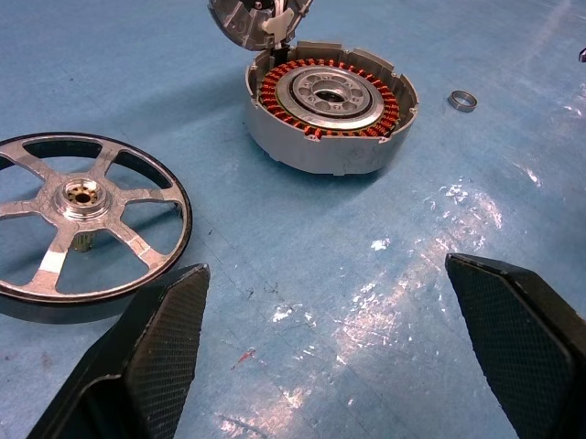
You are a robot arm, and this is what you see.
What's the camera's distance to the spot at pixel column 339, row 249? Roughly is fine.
Maybe 176 mm.
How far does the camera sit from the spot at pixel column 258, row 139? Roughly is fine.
I'd say 190 mm.
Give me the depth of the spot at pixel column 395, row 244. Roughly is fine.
Estimated at 183 mm.
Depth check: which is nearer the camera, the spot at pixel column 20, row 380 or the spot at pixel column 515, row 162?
I'd say the spot at pixel column 20, row 380.
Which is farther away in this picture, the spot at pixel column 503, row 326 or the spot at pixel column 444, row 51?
I'd go with the spot at pixel column 444, row 51.
